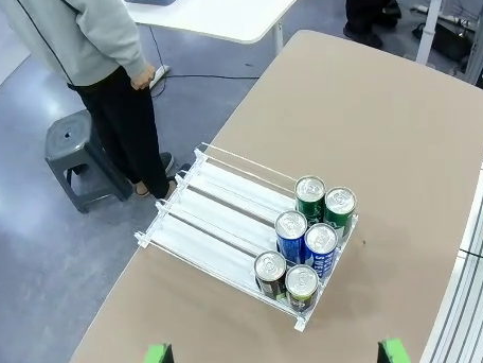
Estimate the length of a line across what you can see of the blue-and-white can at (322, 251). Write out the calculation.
Physical span ≈ 4.7 cm
Endpoints: (305, 251), (335, 251)
Span in the image = 335 - 305 = 30 px
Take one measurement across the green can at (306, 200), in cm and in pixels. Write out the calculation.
Physical span ≈ 4.4 cm
Endpoints: (297, 200), (323, 200)
Span in the image = 323 - 297 = 26 px
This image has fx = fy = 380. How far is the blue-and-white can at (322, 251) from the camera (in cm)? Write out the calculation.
Depth = focal length × physical span / span in the image = 380 × 4.7 / 30 = 59.5 cm
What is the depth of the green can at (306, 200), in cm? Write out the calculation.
Depth = focal length × physical span / span in the image = 380 × 4.4 / 26 = 64.3 cm
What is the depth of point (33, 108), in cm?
227.5
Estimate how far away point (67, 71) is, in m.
0.976
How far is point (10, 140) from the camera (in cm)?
216.6
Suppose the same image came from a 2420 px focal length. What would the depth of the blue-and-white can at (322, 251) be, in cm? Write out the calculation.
Depth = focal length × physical span / span in the image = 2420 × 4.7 / 30 = 379.1 cm
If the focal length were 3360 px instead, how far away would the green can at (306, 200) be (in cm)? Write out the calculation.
Depth = focal length × physical span / span in the image = 3360 × 4.4 / 26 = 568.6 cm
